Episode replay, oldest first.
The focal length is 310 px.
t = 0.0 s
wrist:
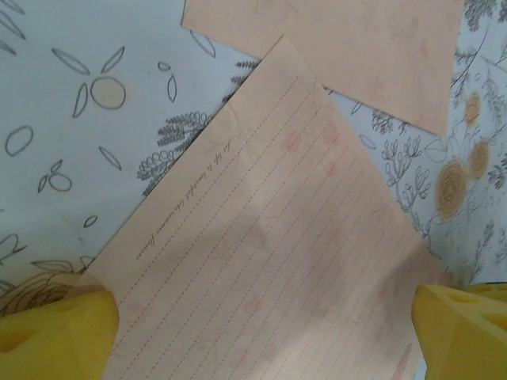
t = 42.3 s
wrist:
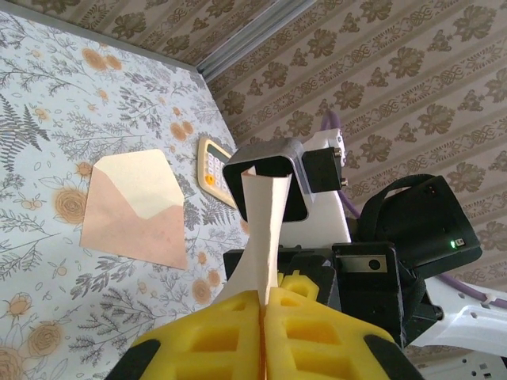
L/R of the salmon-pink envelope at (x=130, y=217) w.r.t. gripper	left
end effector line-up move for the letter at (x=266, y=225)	right by 1 mm / up by 27 mm
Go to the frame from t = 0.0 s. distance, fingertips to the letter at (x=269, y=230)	36 mm
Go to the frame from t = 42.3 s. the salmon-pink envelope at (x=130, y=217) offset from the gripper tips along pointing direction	291 mm
